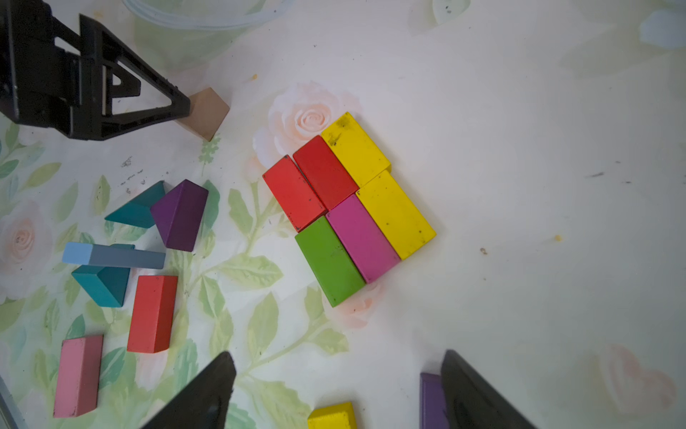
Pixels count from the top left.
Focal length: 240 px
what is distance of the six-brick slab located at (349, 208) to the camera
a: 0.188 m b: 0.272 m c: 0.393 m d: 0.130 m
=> a
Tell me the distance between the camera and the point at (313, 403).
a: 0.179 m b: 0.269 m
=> a
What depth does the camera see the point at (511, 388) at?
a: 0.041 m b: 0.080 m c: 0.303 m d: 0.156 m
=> d
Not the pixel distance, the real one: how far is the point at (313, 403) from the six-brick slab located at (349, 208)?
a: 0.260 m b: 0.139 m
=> b
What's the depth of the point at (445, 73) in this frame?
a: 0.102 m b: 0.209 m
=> b
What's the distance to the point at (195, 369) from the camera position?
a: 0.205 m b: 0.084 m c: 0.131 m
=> a
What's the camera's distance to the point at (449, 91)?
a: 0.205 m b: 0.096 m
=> a
